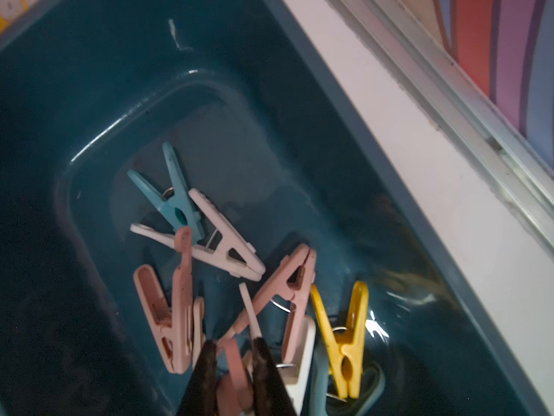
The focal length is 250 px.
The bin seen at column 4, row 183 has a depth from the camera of 10.6cm.
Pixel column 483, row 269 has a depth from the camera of 16.2cm.
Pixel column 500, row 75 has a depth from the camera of 16.5cm.
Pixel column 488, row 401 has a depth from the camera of 10.5cm.
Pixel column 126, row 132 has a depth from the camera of 14.1cm.
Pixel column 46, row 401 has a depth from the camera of 9.0cm.
